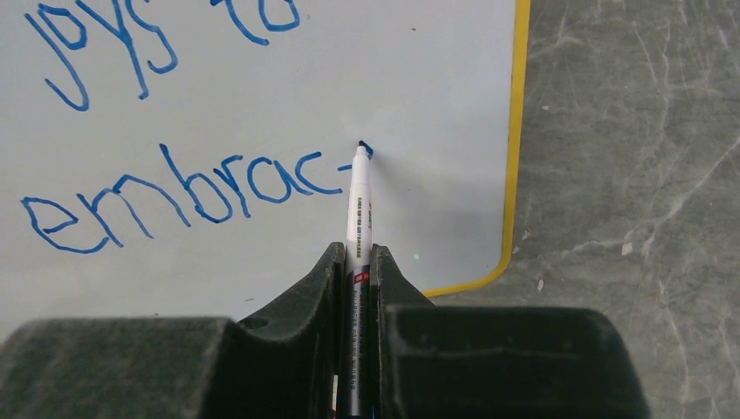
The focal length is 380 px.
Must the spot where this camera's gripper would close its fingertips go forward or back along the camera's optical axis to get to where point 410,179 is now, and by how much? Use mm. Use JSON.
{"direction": "forward", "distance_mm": 56}

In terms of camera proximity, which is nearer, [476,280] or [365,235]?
[365,235]

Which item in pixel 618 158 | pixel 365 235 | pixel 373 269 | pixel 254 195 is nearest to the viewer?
pixel 373 269

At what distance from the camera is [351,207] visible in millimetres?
160

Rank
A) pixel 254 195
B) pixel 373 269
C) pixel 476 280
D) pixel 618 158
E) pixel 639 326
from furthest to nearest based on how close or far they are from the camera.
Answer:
pixel 618 158
pixel 639 326
pixel 476 280
pixel 254 195
pixel 373 269

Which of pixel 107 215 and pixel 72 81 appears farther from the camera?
pixel 107 215

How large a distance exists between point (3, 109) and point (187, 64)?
0.294 feet

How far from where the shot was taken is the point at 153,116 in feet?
0.562

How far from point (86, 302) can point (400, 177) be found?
21.3 cm

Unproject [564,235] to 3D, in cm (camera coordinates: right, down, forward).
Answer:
(14.8, 2.2, 29.7)

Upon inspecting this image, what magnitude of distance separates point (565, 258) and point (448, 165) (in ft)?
0.505

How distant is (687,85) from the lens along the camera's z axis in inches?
12.95

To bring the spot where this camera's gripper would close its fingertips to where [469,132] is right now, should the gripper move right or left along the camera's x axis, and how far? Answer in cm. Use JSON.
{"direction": "right", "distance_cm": 5.3}

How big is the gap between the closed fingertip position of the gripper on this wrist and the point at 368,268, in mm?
17

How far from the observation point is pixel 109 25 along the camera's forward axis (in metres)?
0.149

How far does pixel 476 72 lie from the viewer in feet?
0.570

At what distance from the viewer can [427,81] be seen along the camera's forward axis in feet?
0.570

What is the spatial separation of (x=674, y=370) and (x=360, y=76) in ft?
0.978

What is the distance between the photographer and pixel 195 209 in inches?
8.00

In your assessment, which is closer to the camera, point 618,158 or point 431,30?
point 431,30

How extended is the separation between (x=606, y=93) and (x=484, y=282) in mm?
210

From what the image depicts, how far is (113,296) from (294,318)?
21.6cm

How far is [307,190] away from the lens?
203 millimetres

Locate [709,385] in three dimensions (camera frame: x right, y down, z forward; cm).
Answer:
(23.5, 12.5, 26.5)

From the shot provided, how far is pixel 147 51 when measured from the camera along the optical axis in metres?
0.156

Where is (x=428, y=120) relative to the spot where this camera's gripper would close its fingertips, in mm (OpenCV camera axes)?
(31, -61, 37)

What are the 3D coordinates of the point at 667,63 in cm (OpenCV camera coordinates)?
(26.0, -13.0, 33.6)
